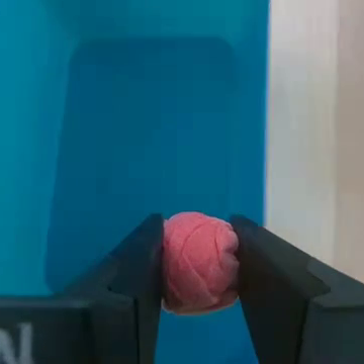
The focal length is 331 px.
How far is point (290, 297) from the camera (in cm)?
6.5
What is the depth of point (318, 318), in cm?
5.6
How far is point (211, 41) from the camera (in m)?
0.193
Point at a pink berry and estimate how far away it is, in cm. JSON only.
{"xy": [198, 260], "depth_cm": 8.9}
